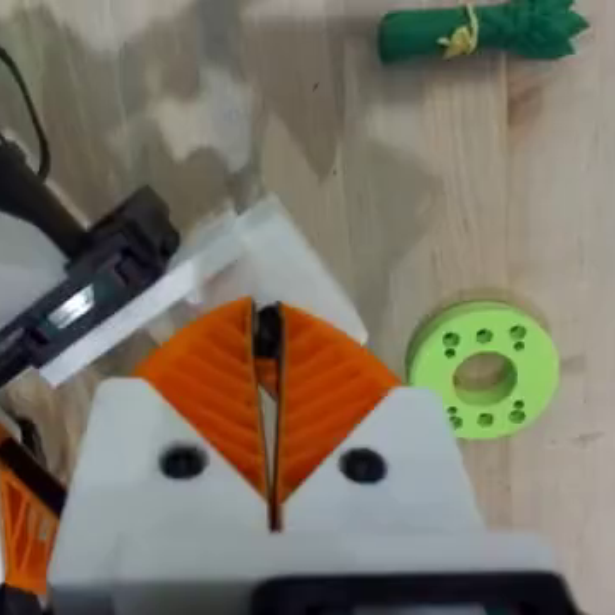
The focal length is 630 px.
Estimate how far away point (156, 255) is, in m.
0.184
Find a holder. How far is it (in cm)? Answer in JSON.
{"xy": [101, 275], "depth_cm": 17.7}
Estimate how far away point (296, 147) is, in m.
0.350
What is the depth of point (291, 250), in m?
0.188
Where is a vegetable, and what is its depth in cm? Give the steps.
Pixel: (482, 33)
Edges: (377, 33), (586, 28)
Span in pixels = sqrt((586 - 377)^2 + (33 - 28)^2) = 209 px
Physical span ≈ 10.0 cm
Depth = focal length * physical span / span in pixels = 630 * 10.0 / 209 = 30.1 cm
